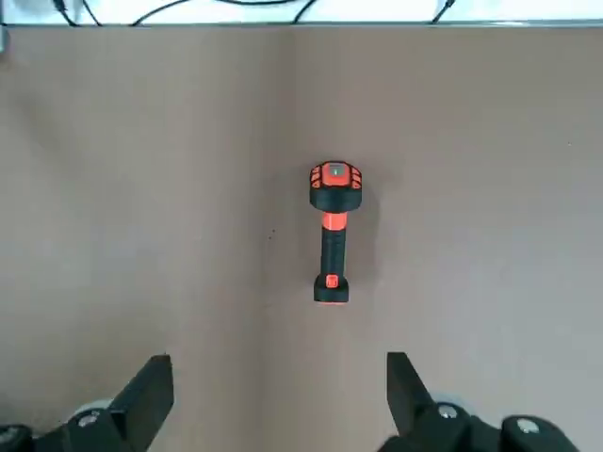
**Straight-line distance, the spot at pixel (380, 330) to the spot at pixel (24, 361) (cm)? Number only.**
59.2

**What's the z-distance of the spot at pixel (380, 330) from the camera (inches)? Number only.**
22.0

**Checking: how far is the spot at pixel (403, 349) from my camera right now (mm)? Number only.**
558

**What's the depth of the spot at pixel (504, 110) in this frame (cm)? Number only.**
51.4

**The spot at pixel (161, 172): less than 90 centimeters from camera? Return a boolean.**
true

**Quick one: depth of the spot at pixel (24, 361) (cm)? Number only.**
60.7

